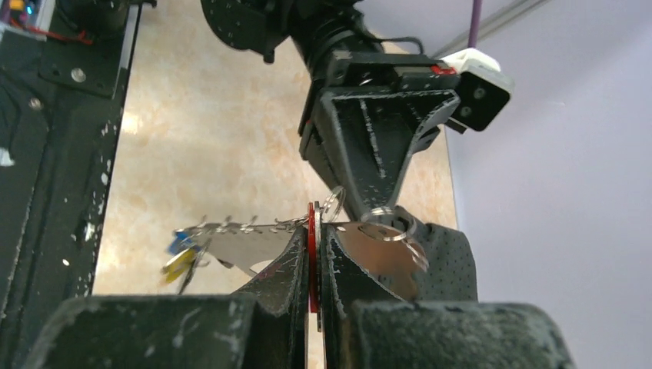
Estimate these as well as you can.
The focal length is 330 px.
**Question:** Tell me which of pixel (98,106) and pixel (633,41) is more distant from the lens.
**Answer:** pixel (633,41)

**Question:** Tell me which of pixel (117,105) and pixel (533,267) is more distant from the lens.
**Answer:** pixel (533,267)

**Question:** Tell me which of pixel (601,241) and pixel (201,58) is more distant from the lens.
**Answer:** pixel (601,241)

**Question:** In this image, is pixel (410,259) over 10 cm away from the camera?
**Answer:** Yes

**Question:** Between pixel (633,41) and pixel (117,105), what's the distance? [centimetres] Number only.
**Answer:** 85.4

